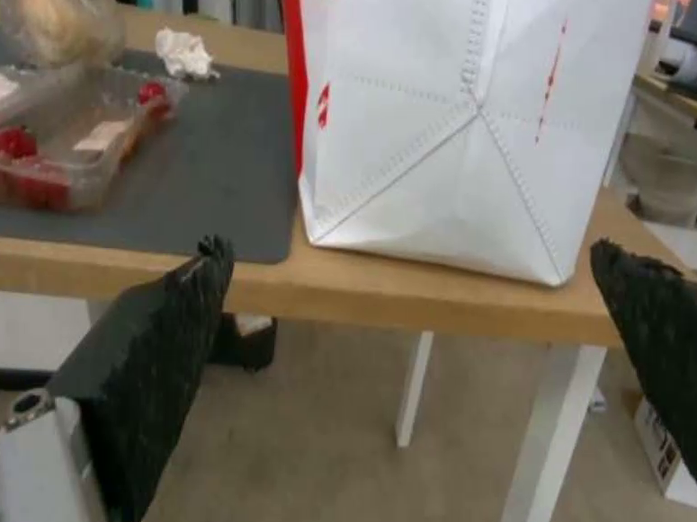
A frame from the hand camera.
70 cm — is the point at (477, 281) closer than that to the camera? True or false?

true

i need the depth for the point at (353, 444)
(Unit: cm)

around 123.0 cm

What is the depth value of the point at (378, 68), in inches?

around 11.1 in

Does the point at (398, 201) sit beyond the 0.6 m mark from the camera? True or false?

false

